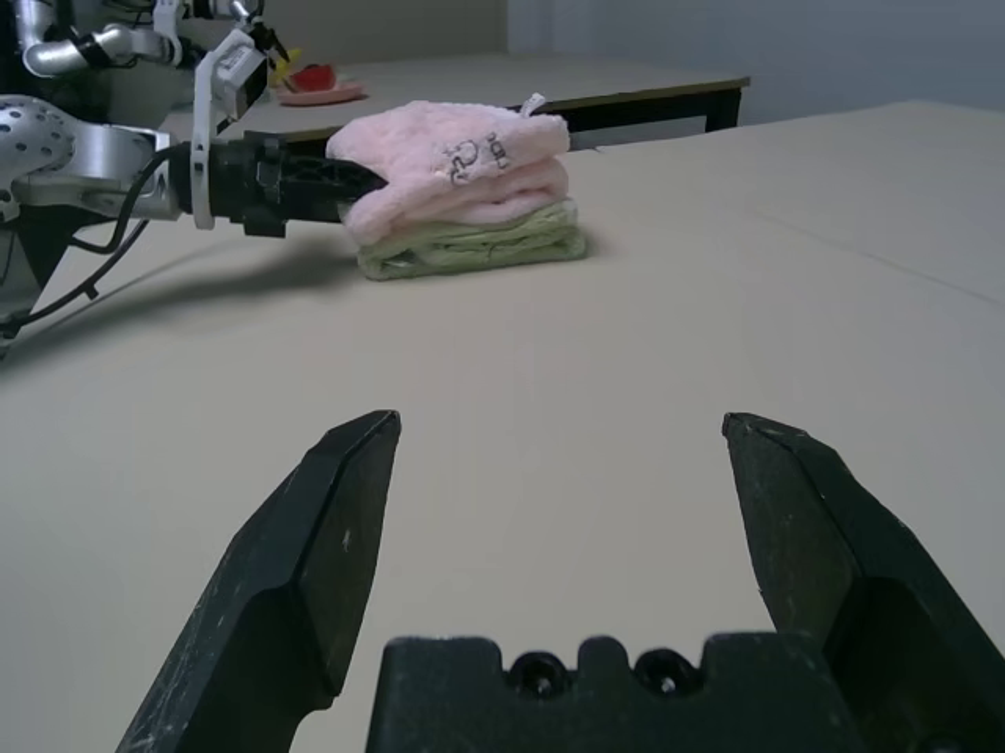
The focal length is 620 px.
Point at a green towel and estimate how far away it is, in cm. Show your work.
Position in the image: (542, 236)
Edges: (360, 266), (577, 228)
Apparent size = √((577 - 360)² + (266 - 228)²) = 220 px
Real size ≈ 17.4 cm
Depth = focal length · real size / apparent size = 620 · 17.4 / 220 = 49.0 cm
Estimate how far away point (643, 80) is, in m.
1.468
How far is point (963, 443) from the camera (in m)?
0.278
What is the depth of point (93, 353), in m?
0.400
